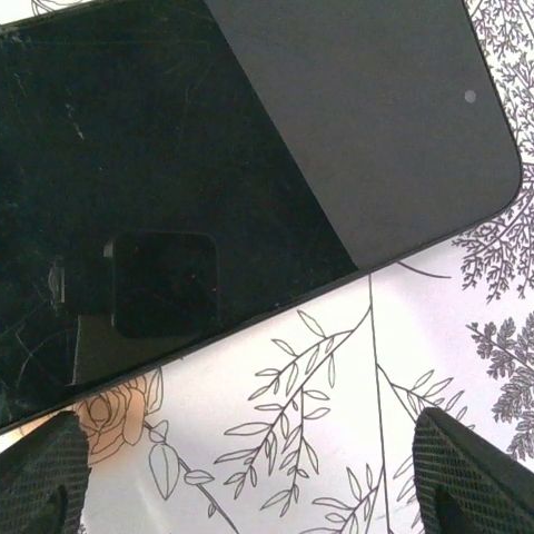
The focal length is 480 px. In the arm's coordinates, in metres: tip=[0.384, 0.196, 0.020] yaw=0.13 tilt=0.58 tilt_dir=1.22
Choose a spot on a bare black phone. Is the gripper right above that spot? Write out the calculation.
Bare black phone: at (80, 184)
Spot straight below the gripper: (240, 427)
Offset right in the picture: about -0.034 m
Offset up in the picture: about 0.051 m
Picture right, in the arm's axes = (cos(yaw), sin(yaw)) = (cos(0.13), sin(0.13)) = (0.992, 0.130)
Picture up, in the arm's axes = (-sin(yaw), cos(yaw)) = (-0.130, 0.992)
Move = offset right * picture right + offset up * picture up = -0.034 * (0.992, 0.130) + 0.051 * (-0.130, 0.992) = (-0.040, 0.046) m
Goal = tip + move = (0.384, 0.196) + (-0.040, 0.046) = (0.344, 0.242) m
Distance to move = sqrt((-0.040)^2 + 0.046^2) = 0.061 m
Lined up (within 0.02 m)? 0.061 >= 0.02, so no
